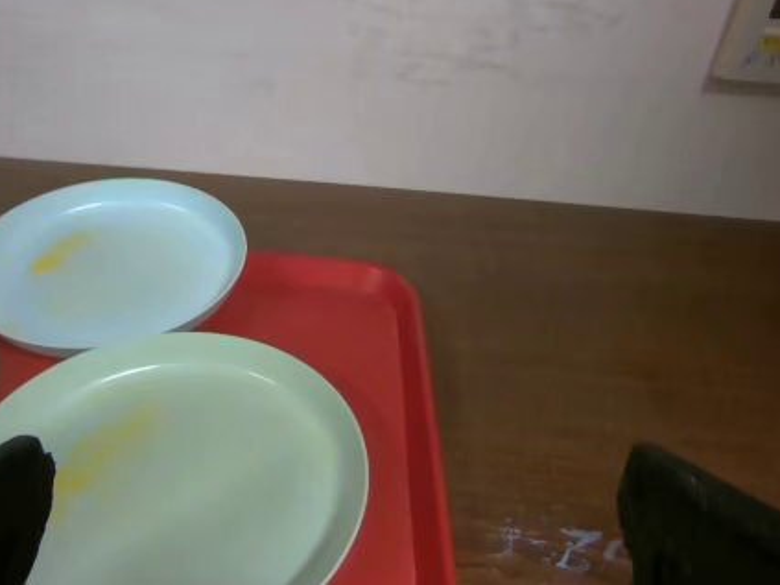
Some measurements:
The gripper's remaining advance to be level with the tray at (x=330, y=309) is 30 cm.
